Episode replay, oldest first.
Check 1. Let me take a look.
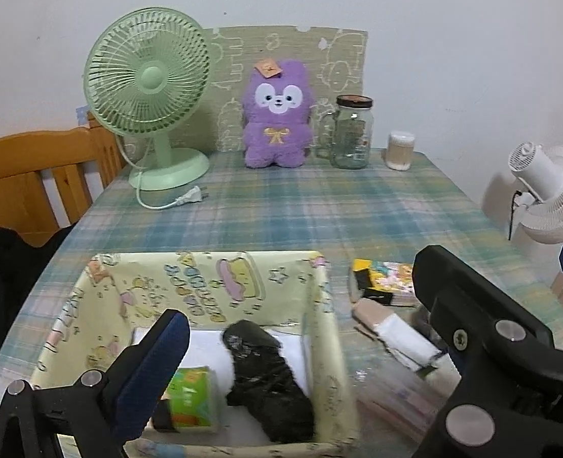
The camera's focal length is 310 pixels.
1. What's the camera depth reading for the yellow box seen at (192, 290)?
~25.5 cm
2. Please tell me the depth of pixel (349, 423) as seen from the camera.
~13.2 cm
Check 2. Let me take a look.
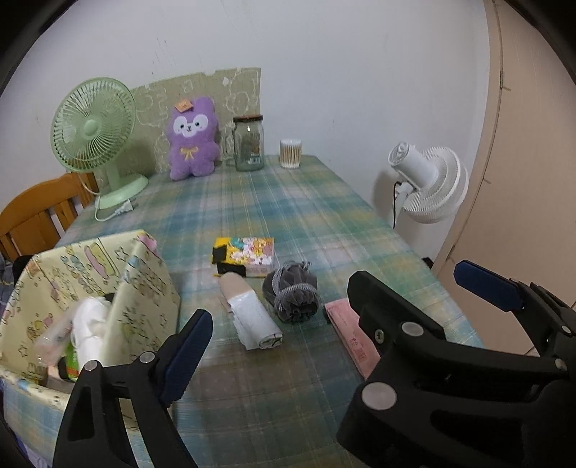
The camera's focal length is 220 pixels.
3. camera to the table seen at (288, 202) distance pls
~40.8 cm
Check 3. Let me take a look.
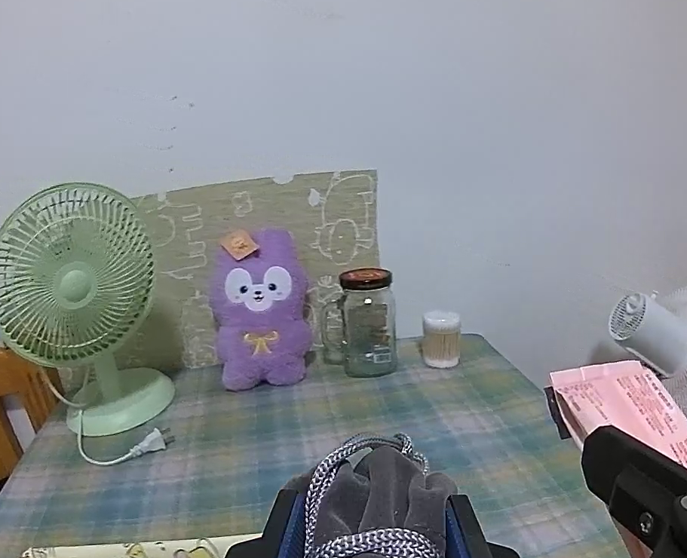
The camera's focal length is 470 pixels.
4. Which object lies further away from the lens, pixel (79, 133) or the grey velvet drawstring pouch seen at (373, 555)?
Pixel (79, 133)
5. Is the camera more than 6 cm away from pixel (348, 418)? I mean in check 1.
Yep
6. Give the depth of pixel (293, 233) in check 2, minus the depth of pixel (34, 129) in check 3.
-26.2 cm
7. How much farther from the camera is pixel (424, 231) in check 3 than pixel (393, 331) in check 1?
47.6 cm
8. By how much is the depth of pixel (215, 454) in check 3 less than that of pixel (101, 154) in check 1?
15.6 cm
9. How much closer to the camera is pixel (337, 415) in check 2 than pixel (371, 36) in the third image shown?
51.4 cm
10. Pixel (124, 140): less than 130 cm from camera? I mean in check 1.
Yep
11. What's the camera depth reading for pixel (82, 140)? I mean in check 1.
~62.8 cm
